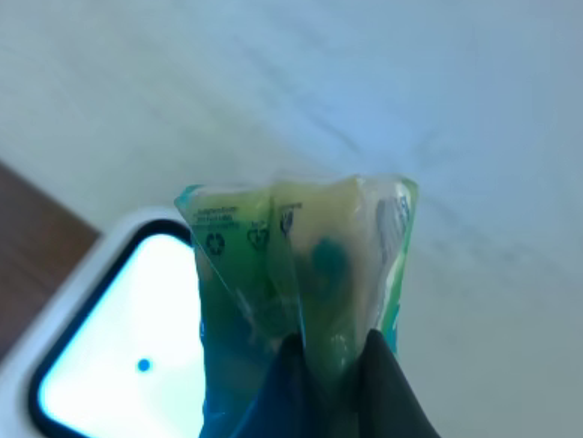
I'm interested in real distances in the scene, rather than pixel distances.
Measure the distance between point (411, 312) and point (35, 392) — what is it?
7.37 inches

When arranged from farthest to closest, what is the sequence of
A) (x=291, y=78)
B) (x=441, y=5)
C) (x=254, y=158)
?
1. (x=254, y=158)
2. (x=291, y=78)
3. (x=441, y=5)

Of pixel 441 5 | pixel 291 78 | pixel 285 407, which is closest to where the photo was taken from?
pixel 285 407

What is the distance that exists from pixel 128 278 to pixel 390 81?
0.134 m

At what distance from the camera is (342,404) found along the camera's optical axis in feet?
0.227

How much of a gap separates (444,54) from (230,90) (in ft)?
0.319

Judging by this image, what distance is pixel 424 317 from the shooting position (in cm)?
27.4

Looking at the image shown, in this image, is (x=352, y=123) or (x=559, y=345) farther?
(x=559, y=345)

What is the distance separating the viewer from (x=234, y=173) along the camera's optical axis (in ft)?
0.816

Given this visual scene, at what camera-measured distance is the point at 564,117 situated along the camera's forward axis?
0.195 m

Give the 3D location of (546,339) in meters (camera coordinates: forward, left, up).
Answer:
(0.262, -0.142, -0.067)

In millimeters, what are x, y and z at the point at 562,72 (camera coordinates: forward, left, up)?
(186, -110, 59)

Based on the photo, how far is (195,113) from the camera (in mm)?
237

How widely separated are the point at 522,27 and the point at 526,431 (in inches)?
9.79

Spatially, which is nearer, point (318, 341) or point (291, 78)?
point (318, 341)

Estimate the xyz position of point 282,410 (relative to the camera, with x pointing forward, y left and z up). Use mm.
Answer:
(68, 1, -26)

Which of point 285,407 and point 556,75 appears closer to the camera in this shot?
point 285,407

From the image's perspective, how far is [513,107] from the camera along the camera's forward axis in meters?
0.198

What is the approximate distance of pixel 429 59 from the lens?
7.73 inches

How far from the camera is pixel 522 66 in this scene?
0.189 meters

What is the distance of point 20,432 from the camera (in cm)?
15.3

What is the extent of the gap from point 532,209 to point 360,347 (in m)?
0.172

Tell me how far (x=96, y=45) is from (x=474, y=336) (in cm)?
24.9
